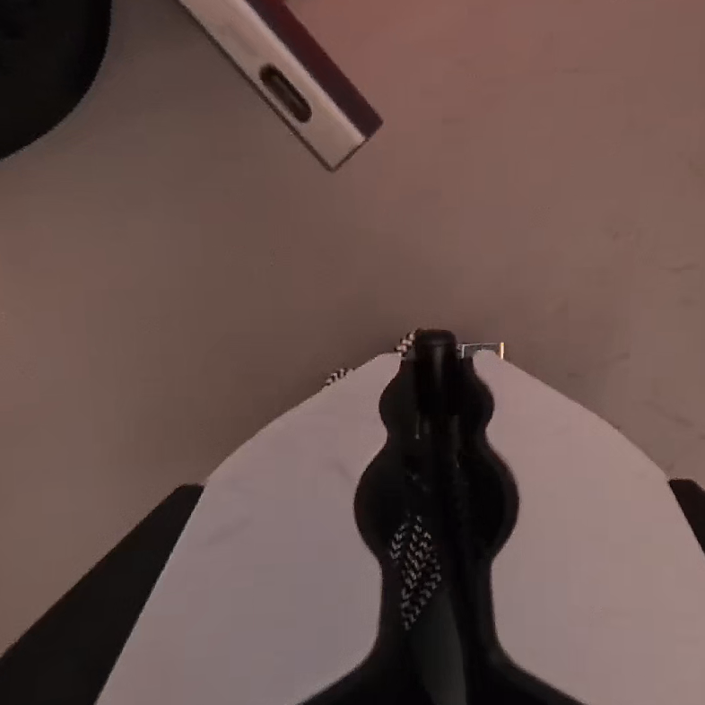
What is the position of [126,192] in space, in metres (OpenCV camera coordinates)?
(-0.081, -0.057, 0.290)

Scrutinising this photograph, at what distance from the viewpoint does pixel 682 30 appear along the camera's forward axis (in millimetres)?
212

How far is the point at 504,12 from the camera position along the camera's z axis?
0.797 ft

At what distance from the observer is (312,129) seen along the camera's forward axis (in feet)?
0.34

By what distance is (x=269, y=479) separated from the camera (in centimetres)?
9.8

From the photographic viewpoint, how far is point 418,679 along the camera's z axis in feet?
0.55

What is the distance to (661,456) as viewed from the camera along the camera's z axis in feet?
0.56

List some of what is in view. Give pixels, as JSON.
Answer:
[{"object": "black usb-c cable", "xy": [431, 373]}]

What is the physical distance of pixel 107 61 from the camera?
32.3 centimetres

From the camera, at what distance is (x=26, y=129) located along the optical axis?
0.32 metres
